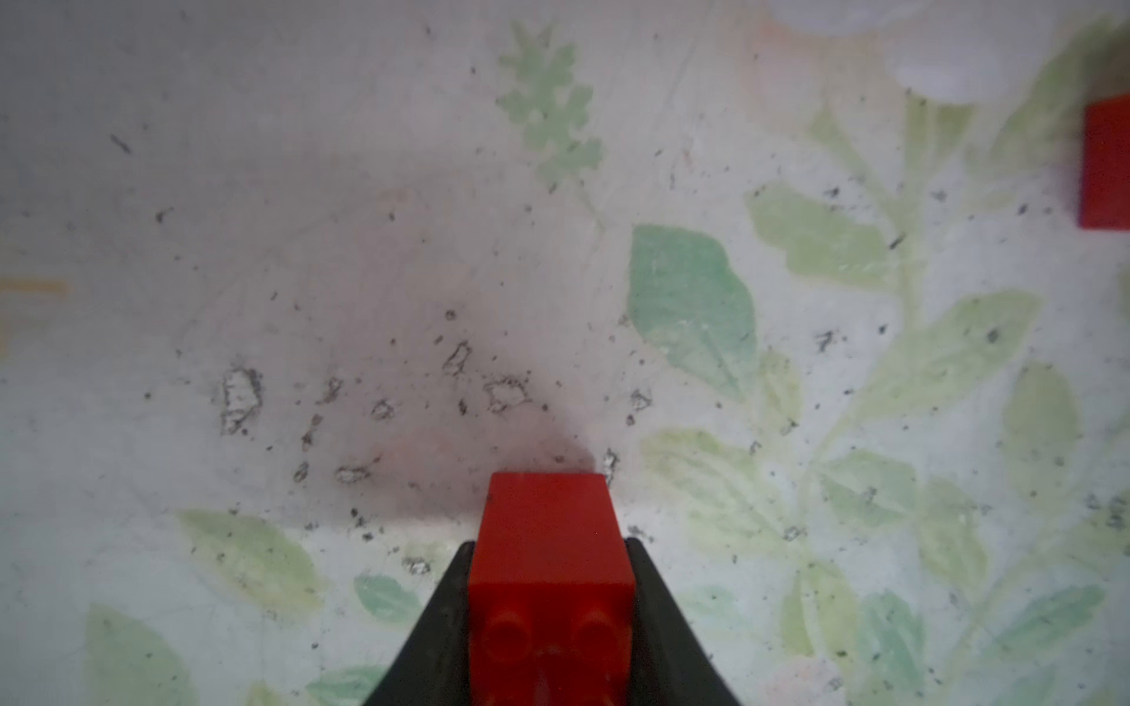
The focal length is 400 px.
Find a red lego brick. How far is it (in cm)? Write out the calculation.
Location: (551, 584)
Opposite edges: (468, 589), (634, 589)
Span in the image = 634 - 468 = 166 px
True span ≈ 3.0 cm
Depth = focal length * true span / span in the image = 400 * 3.0 / 166 = 7.2 cm
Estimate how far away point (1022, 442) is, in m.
0.124
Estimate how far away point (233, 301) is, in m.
0.100
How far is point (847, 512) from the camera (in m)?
0.124
